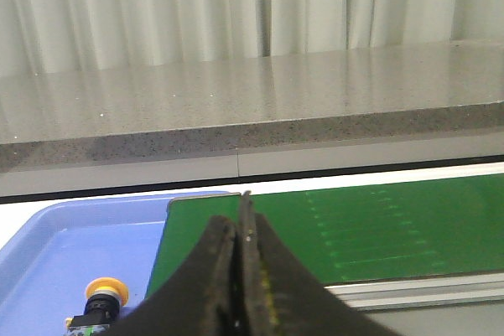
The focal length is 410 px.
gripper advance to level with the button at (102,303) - 6.9 in.
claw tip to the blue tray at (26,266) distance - 15.5 in.
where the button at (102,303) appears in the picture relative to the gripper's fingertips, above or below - Below.
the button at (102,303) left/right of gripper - Left.
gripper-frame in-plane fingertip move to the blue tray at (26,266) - Left: 8.4 in; down: 7.6 in.
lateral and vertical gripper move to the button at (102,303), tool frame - Left: 4.1 in; down: 6.5 in.
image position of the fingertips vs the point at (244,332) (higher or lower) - Higher.
